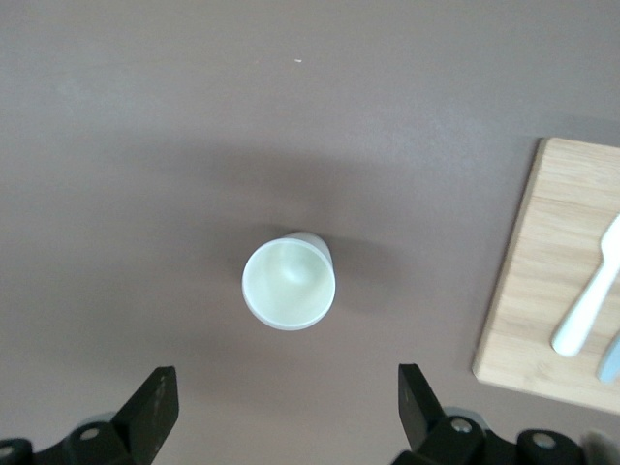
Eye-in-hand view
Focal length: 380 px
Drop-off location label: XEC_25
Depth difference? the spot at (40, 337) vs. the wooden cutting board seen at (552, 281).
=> 10.6 centimeters farther.
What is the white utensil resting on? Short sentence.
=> The white utensil is resting on the wooden board.
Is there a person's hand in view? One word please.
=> No
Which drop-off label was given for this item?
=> XEC_25
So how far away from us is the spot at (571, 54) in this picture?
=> Its depth is about 31.1 centimeters.
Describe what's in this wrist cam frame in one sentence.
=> A white cup stands on a plain grey-brown surface between two black gripper fingers, with part of a wooden board holding a white utensil and a bluish one at the right edge.
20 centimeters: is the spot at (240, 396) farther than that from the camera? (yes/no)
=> yes
